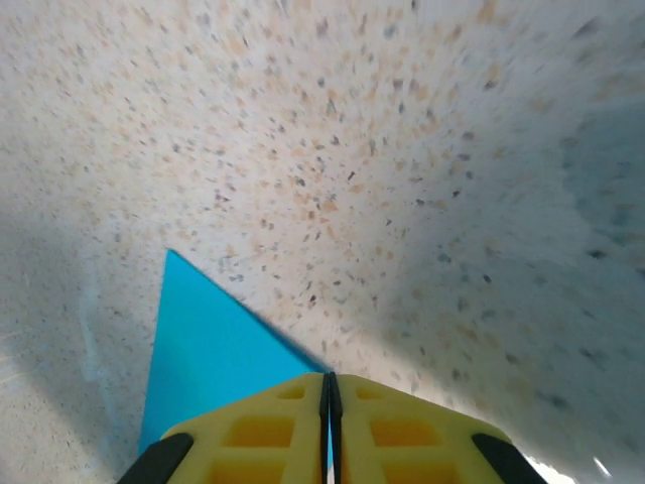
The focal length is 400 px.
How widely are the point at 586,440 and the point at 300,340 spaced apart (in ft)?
0.245

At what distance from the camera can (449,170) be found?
8.7cm

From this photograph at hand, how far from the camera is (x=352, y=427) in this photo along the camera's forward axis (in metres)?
0.065

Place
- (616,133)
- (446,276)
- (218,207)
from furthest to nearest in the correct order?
(218,207)
(446,276)
(616,133)

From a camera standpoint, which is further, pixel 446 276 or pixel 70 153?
pixel 70 153

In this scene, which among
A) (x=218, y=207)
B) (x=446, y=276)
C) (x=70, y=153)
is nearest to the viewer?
(x=446, y=276)

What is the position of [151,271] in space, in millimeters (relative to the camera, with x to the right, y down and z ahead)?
(-73, 11, 167)

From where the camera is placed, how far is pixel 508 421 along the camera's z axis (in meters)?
0.088

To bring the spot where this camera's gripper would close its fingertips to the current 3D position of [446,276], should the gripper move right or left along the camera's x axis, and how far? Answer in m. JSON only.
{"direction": "right", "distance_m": 0.027}

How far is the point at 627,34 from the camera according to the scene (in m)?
0.066

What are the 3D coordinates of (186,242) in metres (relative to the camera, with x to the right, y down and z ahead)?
(-0.052, -0.001, 0.149)

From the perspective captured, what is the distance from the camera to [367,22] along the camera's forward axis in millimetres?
93

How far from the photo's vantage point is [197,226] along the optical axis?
143 mm

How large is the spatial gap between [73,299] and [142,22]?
156 mm

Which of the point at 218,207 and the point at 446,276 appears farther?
the point at 218,207

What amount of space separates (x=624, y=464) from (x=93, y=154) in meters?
0.214

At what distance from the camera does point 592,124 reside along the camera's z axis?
71mm

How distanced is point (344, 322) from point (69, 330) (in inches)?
7.87

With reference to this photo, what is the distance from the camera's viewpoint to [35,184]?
227mm

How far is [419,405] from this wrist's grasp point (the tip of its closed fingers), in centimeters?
2.7

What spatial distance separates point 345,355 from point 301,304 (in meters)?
0.020

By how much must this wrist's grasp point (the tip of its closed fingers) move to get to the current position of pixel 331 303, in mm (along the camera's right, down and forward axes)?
(1, -18, 20)

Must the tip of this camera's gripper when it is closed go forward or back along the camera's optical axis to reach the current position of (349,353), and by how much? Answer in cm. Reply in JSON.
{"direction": "forward", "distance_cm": 1.9}

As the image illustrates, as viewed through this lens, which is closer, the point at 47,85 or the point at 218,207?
the point at 218,207

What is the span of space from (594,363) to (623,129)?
0.145ft

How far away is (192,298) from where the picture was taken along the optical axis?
152 millimetres

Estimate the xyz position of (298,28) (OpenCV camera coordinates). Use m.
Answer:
(-0.007, -0.058, 0.104)
